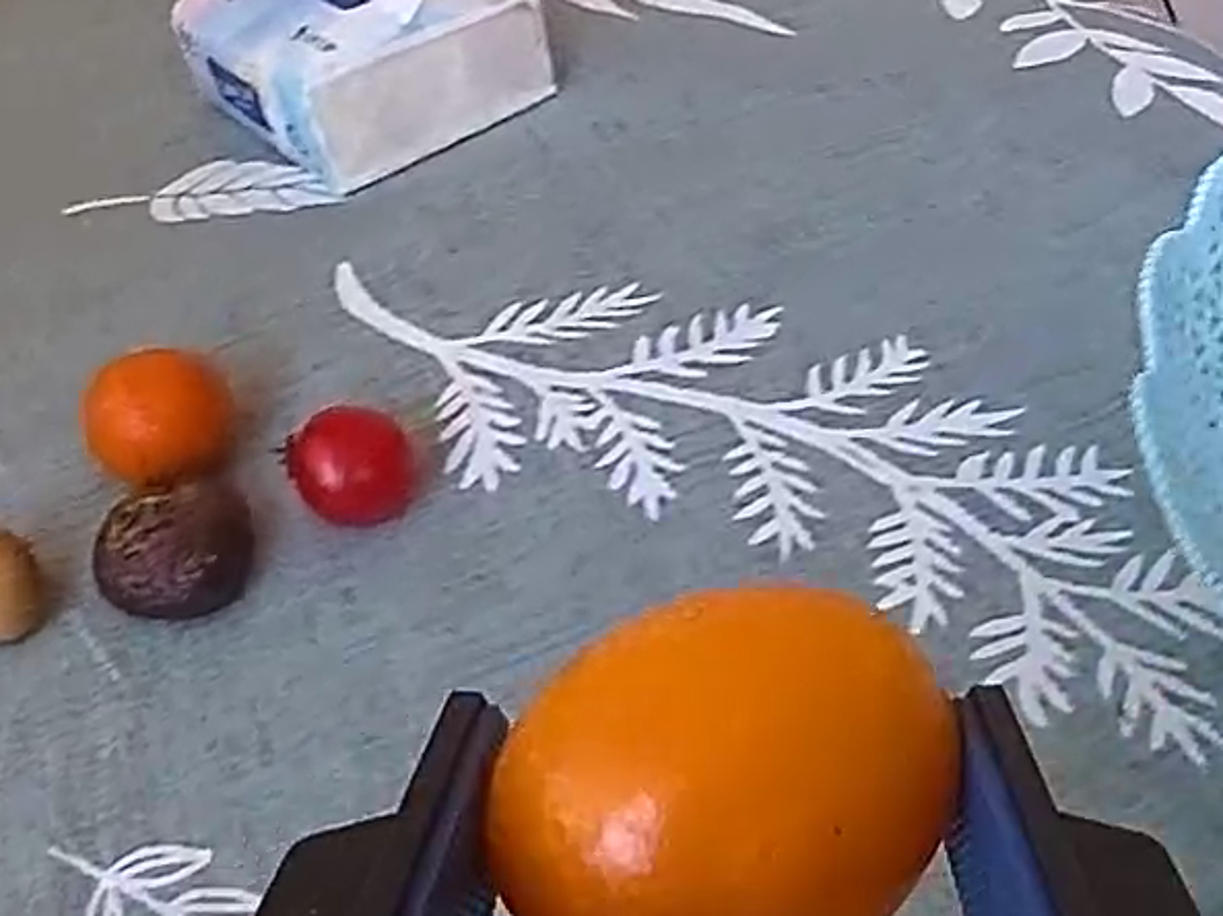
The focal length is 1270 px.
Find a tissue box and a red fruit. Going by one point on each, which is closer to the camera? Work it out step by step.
Tissue box: pixel (298, 56), depth ≈ 38.6 cm
Red fruit: pixel (353, 465), depth ≈ 28.3 cm
Depths: 28.3 < 38.6
Closer to the camera: red fruit
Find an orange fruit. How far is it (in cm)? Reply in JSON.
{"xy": [720, 791], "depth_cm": 9.8}
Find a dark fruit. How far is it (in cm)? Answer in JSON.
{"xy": [172, 549], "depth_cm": 26.4}
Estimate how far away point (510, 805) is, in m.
0.101
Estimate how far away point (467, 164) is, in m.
0.407
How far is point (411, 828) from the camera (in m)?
0.091
